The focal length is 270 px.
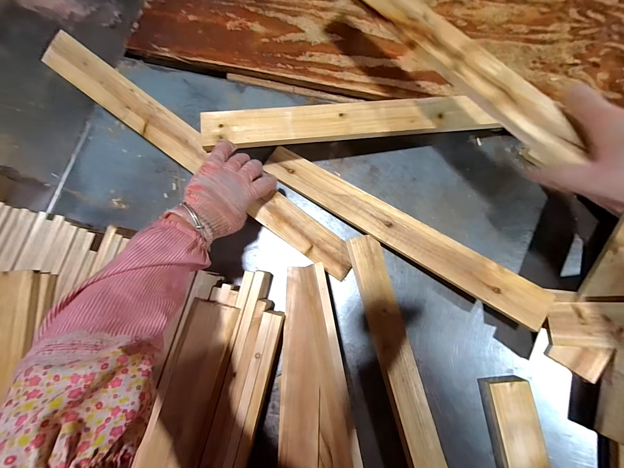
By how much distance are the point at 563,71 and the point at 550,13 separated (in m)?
0.14

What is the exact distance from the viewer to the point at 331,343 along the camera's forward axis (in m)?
0.37

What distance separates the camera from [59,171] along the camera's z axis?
20.19 inches

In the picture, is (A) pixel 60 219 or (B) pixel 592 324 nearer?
(B) pixel 592 324

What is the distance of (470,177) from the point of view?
0.49 m

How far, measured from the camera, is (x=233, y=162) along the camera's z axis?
39.5 cm

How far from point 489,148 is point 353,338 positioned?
42.4cm

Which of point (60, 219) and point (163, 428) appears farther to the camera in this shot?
point (60, 219)

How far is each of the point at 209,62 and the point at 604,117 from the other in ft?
2.01

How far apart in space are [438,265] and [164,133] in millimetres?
474

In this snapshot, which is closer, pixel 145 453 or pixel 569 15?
pixel 145 453

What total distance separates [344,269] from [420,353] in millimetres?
184

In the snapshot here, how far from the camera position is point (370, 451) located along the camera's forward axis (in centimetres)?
41.1

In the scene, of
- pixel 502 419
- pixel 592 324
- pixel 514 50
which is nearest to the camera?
pixel 592 324

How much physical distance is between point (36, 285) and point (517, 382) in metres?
0.74

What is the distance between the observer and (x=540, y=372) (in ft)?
1.38

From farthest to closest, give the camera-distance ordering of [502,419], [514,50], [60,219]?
[514,50]
[60,219]
[502,419]

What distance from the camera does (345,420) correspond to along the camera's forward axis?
0.35m

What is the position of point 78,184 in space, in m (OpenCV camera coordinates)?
(-0.447, -0.095, 0.513)

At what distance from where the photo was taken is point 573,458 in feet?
1.29

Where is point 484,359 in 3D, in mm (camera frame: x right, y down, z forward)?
(277, 202, 430)

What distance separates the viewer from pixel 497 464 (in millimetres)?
396

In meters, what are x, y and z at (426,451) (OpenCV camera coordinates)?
(0.164, 0.311, 0.382)
